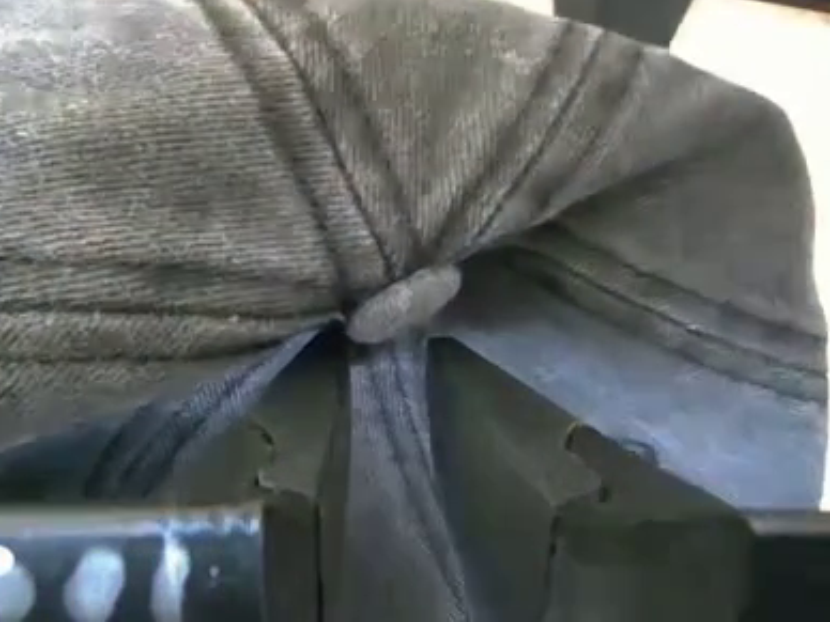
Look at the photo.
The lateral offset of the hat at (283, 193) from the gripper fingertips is 1.7 centimeters left.
